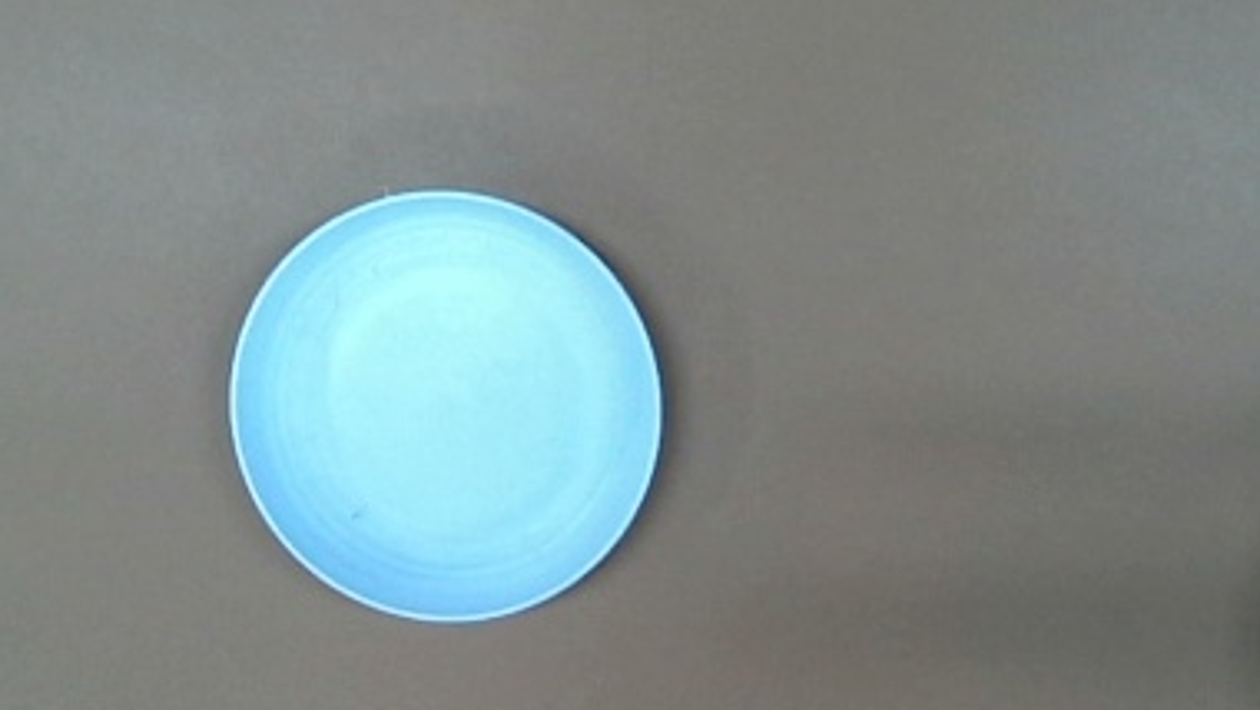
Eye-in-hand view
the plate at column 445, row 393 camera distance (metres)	0.608
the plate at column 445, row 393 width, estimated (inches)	7.9
